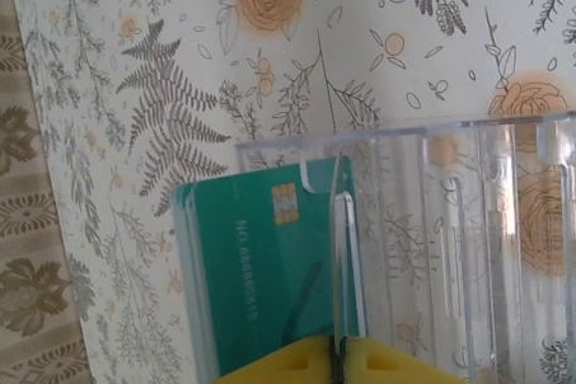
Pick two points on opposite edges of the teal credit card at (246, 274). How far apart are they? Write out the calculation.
Physical size: about 4.1 cm
Opposite edges: (184, 283), (329, 262)
Apparent size = sqrt((329 - 184)^2 + (283 - 262)^2) = 147 px
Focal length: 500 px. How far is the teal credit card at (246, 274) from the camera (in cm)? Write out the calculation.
Depth = focal length * physical size / apparent size = 500 * 4.1 / 147 = 13.9 cm
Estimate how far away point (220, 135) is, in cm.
28.6
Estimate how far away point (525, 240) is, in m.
0.195
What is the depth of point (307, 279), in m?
0.140
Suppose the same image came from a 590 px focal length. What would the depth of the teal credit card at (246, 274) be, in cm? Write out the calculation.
Depth = focal length * physical size / apparent size = 590 * 4.1 / 147 = 16.5 cm
